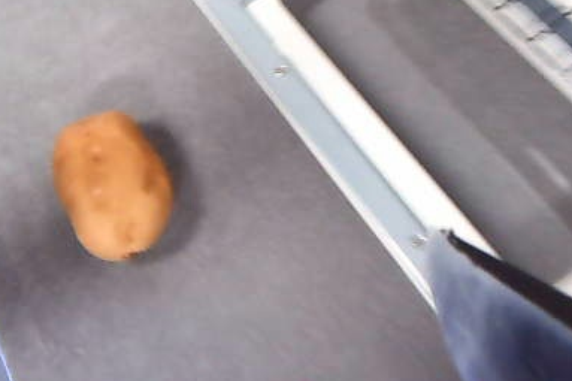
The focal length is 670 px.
### how far do I still have to push forward to be even with the tan-orange potato at pixel (111, 184)
Use cm. Digits only.
22.0

### Based on this wrist cam shot, is the tan-orange potato at pixel (111, 184) left of where the TCP is now? True or false?
true

